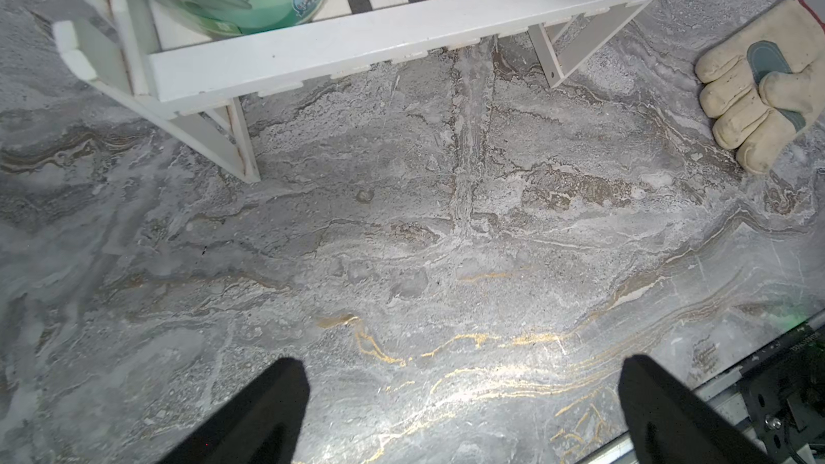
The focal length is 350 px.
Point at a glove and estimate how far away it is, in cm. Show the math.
Location: (771, 74)
Edge pixels: (734, 35), (803, 130)
Span in pixels = √((803 − 734)² + (130 − 35)²) = 117 px
True span ≈ 13.4 cm
Distance from the camera = focal length × true span ÷ span in pixels = 350 × 13.4 ÷ 117 = 40.1 cm
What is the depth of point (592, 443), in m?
0.291
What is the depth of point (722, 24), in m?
0.434
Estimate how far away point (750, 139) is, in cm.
38.7
